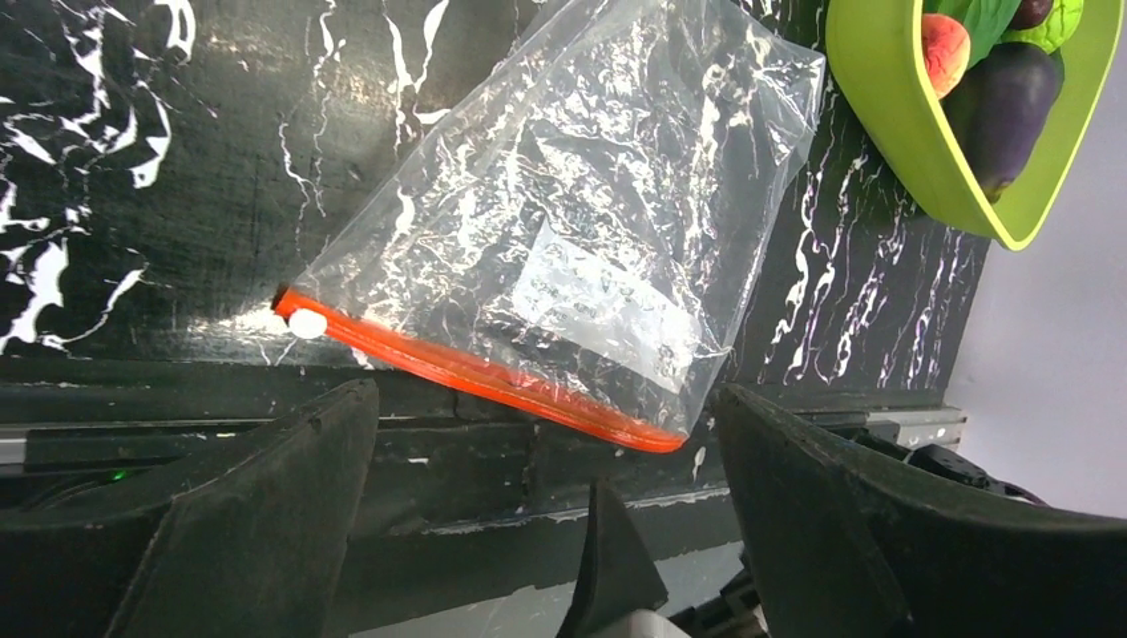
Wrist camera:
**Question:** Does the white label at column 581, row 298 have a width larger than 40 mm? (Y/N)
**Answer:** Y.

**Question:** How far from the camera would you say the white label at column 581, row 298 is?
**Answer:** 0.36 m.

